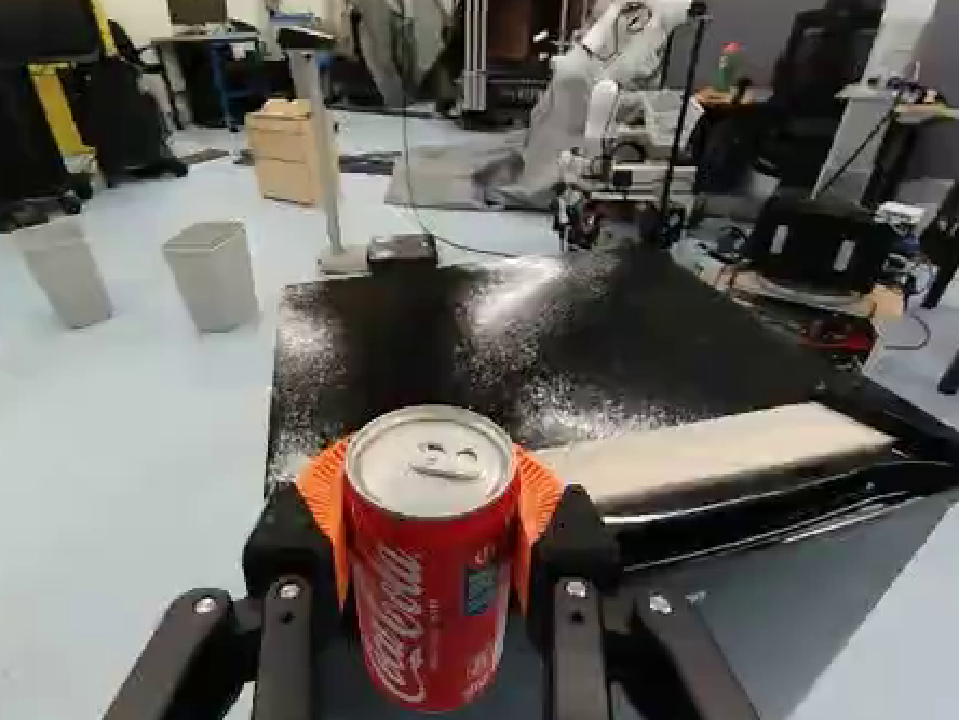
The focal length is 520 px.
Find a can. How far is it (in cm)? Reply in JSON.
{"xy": [409, 628], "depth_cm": 16.9}
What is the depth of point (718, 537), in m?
0.328
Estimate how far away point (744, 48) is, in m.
2.828
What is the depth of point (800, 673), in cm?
45.0
